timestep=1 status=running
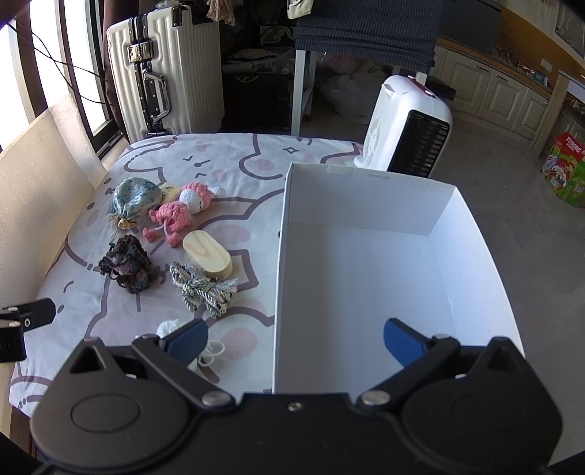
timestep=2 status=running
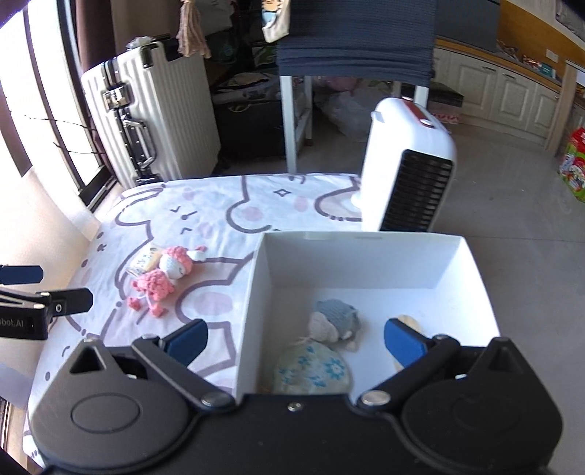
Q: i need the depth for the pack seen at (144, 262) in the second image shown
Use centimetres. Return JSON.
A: {"estimate_cm": 42.4}
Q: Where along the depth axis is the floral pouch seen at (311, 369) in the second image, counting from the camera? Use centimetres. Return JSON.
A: {"estimate_cm": 29.6}
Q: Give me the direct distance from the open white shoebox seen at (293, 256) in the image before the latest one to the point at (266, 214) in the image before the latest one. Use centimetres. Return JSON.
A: {"estimate_cm": 10.2}
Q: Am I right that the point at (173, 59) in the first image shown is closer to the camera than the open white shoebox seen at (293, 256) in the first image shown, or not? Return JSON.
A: {"estimate": false}
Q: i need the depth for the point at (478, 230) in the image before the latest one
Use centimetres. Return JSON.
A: {"estimate_cm": 31.0}
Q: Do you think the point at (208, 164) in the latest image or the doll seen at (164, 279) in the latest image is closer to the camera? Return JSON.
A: {"estimate": "doll seen at (164, 279) in the latest image"}
